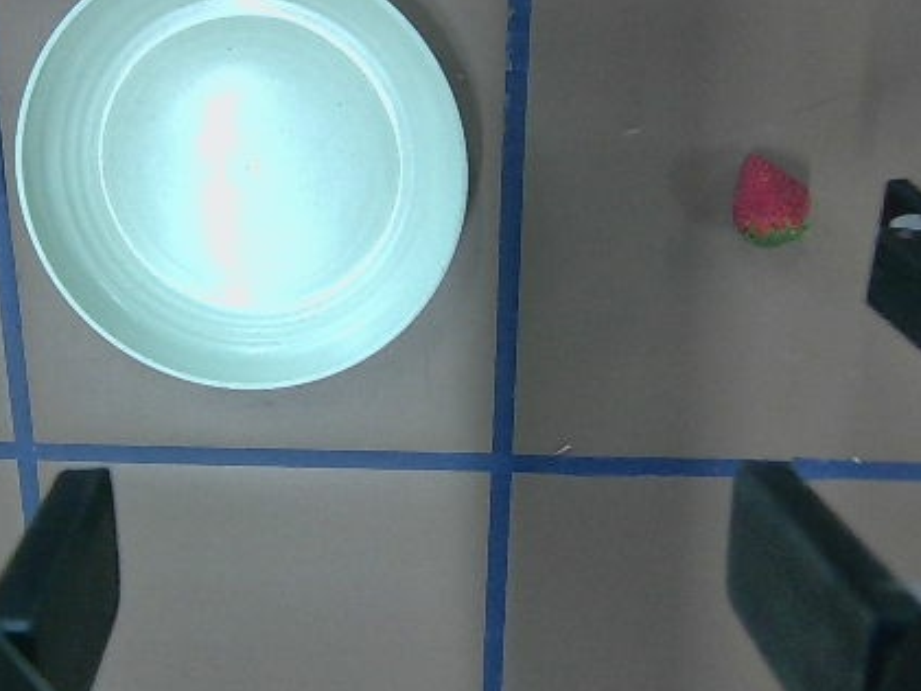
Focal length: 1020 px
Find the offset of the plate seen at (x=239, y=147) from the fingertip point, expressed in the gripper frame. -> Left: 2.6 inches, then up: 0.6 inches, then forward: 12.1 inches.
How big is the sideways gap from the hand to the red strawberry, and which way? -> Right: 6.3 inches.
What advance is still needed to bring the fingertips level with the red strawberry? -> 10.9 inches.
